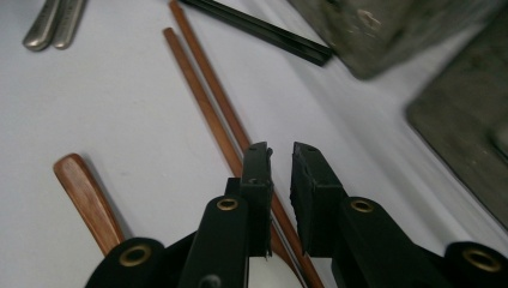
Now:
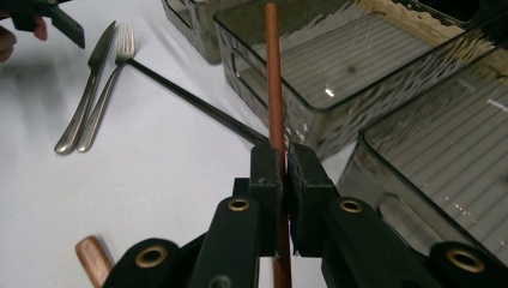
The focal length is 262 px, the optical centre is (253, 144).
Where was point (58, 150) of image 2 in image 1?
[27, 44]
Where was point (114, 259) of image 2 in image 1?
[105, 185]
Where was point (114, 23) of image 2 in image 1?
out of view
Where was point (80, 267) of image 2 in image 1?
[62, 190]
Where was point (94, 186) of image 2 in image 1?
[77, 92]
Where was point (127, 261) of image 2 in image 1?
on the gripper
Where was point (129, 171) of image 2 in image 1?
[123, 74]
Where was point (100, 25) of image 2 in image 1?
out of view
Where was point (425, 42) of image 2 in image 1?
out of view
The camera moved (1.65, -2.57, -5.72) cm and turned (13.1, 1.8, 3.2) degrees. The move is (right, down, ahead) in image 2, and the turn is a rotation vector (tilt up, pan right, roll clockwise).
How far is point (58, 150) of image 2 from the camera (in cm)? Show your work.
Same point in image 1: (27, 44)
Lens distortion: small
Without the rotation = (27, 44) rotated by (-13.1, -1.8, -3.2) degrees = (21, 119)
Shift in x = 21 - 58 = -37 px
Pixels from centre = 21 - 253 = -232 px
Depth = (focal length * move right - pixels from centre * move ahead) / shift = (262 * 1.65 - (-232) * (-5.72)) / (-37) = (432.3 - 1327.04) / (-37) = -894.74 / (-37) = 24.2 cm
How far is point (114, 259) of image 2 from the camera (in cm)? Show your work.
Same point in image 1: (105, 185)
Lens distortion: small
Without the rotation = (105, 185) rotated by (-13.1, -1.8, -3.2) degrees = (87, 261)
Shift in x = 87 - 114 = -27 px
Pixels from centre = 87 - 253 = -166 px
Depth = (focal length * move right - pixels from centre * move ahead) / shift = (262 * 1.65 - (-166) * (-5.72)) / (-27) = (432.3 - 949.52) / (-27) = -517.22 / (-27) = 19.2 cm
